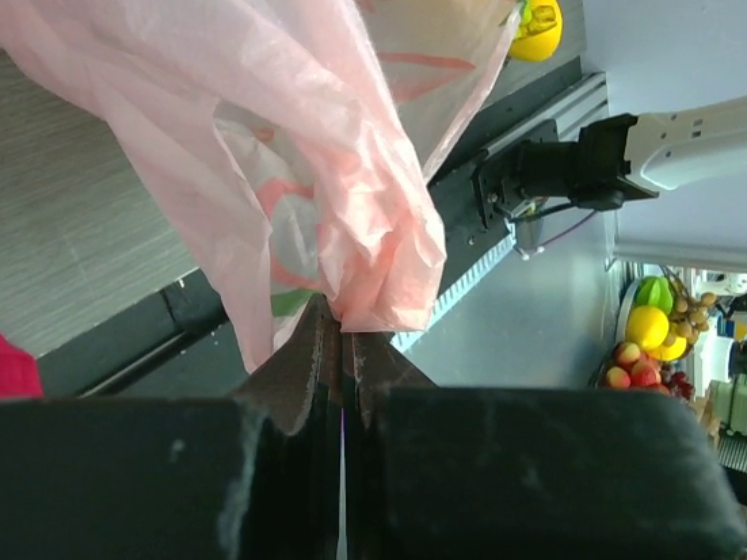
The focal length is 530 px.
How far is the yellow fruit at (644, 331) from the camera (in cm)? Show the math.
Actual size ≈ 7.0 cm
Edges: (639, 344), (656, 308)
Size in the image = sqrt((656 - 639)^2 + (344 - 308)^2) = 40 px
Depth = focal length * actual size / size in the image = 530 * 7.0 / 40 = 92.8 cm
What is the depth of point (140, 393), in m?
0.310
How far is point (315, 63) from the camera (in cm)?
11.7
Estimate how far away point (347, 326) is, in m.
0.116
